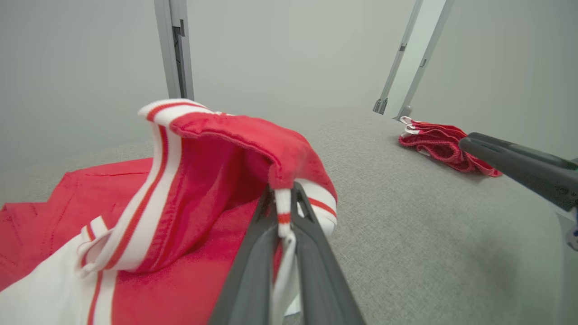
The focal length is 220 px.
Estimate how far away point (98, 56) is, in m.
0.413
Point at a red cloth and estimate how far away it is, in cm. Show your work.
Position in the image: (428, 136)
Edge pixels: (444, 162), (459, 128)
Size in the image = √((459 - 444)² + (162 - 128)²) = 37 px
Actual size ≈ 5.7 cm
Distance = focal length · actual size / size in the image = 220 · 5.7 / 37 = 33.9 cm
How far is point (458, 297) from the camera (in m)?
0.183
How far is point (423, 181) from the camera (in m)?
0.319
